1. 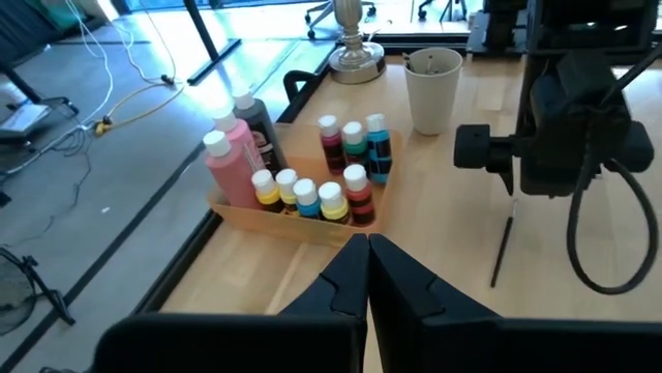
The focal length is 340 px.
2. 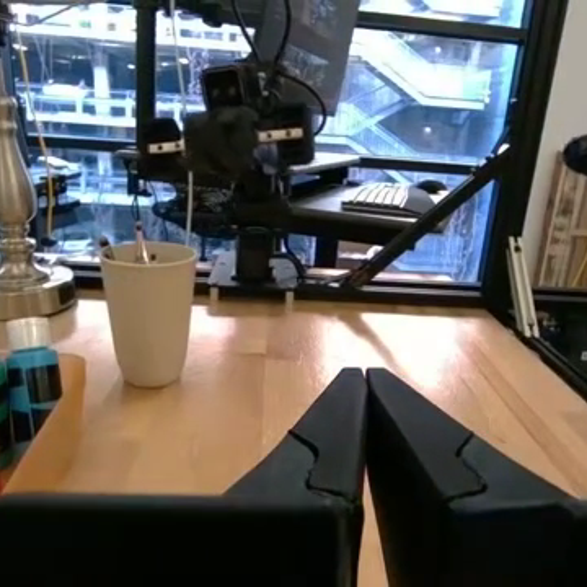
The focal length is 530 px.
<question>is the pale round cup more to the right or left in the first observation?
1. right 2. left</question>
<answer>1</answer>
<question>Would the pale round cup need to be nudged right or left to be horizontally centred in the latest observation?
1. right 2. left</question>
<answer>1</answer>
